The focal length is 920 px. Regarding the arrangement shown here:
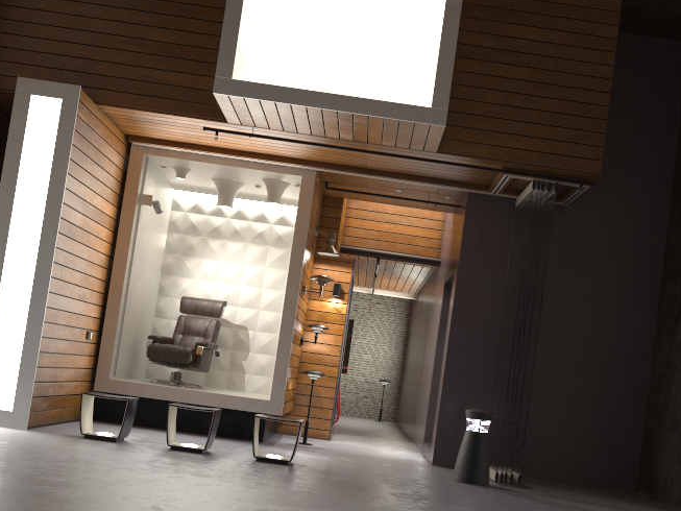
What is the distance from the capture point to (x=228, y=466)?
7.32 metres

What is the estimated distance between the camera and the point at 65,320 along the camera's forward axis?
8.83m

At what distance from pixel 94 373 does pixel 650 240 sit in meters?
6.25

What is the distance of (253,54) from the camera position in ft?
29.7

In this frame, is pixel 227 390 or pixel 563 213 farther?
pixel 227 390

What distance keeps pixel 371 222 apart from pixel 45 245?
19.0 feet

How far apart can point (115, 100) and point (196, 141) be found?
1.14 metres

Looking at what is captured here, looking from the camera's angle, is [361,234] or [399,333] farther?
[399,333]

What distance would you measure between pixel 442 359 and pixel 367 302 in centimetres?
916

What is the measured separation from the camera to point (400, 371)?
19.3 m

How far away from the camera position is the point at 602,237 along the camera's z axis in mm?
10153

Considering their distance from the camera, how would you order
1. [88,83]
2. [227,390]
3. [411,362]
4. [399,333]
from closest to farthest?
[88,83]
[227,390]
[411,362]
[399,333]

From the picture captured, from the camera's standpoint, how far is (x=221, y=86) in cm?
803

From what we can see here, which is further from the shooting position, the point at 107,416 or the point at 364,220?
the point at 364,220

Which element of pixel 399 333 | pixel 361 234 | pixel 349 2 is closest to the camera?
pixel 349 2

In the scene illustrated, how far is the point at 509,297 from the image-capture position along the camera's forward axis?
374 inches

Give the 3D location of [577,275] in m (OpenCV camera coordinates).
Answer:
(2.62, 0.22, 10.10)

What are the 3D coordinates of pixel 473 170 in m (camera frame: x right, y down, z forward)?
(1.35, -0.86, 9.36)

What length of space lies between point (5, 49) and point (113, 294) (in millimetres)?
2642

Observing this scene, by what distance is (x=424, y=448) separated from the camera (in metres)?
11.1

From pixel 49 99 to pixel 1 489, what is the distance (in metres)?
4.49

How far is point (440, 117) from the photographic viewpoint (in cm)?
796

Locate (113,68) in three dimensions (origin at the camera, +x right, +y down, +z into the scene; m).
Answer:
(-2.14, -1.76, 9.04)
